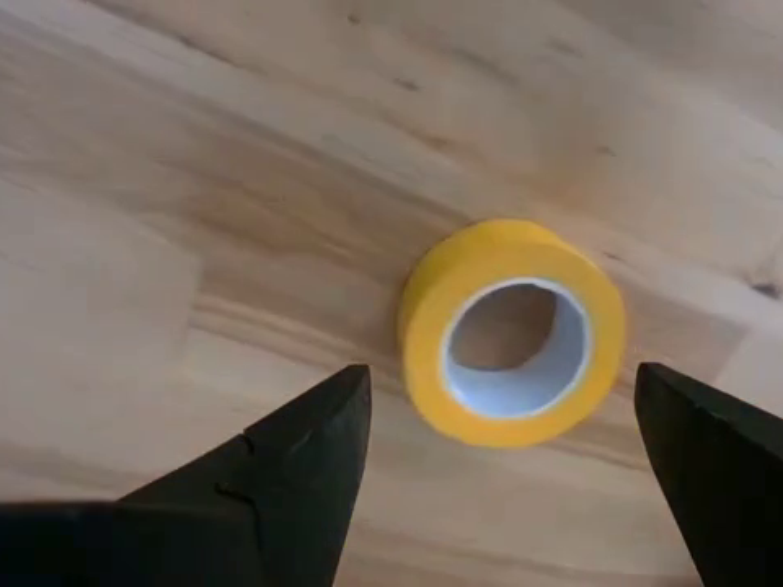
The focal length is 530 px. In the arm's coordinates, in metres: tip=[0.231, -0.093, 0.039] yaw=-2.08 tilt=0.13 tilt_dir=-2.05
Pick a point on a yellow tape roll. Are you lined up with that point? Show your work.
Yellow tape roll: at (496, 408)
Going straight down, the gripper lands at: (476, 294)
Gap right in the image ~ 0.002 m
Gap up in the image ~ -0.026 m
Image right, in the arm's axes = (cos(yaw), sin(yaw)) = (cos(-2.08), sin(-2.08)) = (-0.487, -0.873)
Image up, in the arm's axes = (-sin(yaw), cos(yaw)) = (0.873, -0.487)
Move = gap right * image right + gap up * image up = 0.002 * (-0.487, -0.873) + (-0.026) * (0.873, -0.487) = (-0.024, 0.011) m
Goal = tip + move = (0.231, -0.093) + (-0.024, 0.011) = (0.207, -0.082) m
Length of the move = sqrt((-0.024)**2 + 0.011**2) = 0.026 m
Lined up (within 0.02 m)? 0.026 >= 0.02, so no
